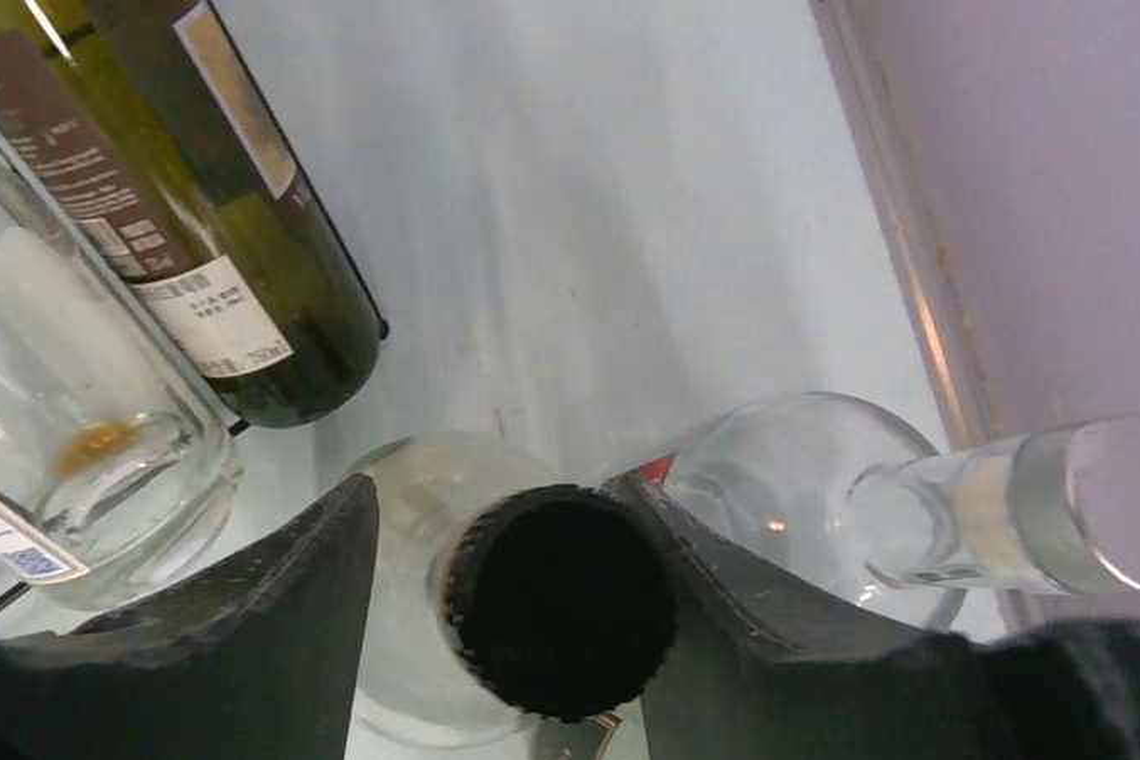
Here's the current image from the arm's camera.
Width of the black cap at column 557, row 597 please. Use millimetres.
28 millimetres
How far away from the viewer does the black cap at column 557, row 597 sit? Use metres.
0.088 metres
